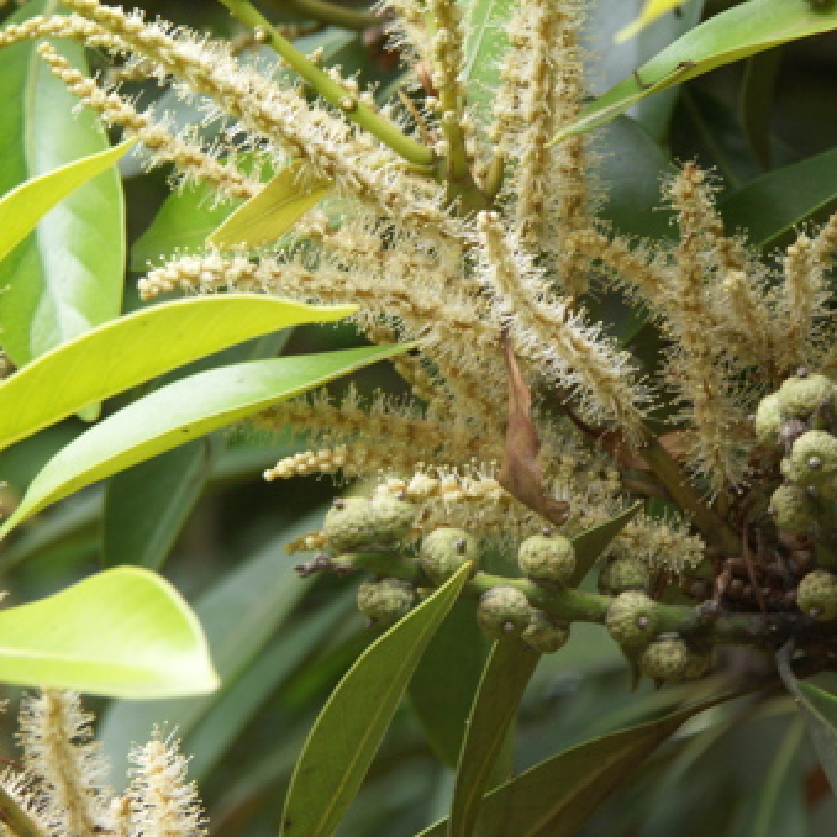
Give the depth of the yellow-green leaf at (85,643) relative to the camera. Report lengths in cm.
34.9
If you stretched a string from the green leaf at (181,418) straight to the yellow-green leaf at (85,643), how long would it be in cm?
7.9
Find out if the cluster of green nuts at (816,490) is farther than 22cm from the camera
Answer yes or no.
Yes.
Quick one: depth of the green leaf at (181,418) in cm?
41.9
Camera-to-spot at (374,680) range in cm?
44.6
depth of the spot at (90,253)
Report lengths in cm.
54.3
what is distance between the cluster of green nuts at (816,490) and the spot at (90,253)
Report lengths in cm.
20.7
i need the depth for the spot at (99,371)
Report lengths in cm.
39.9
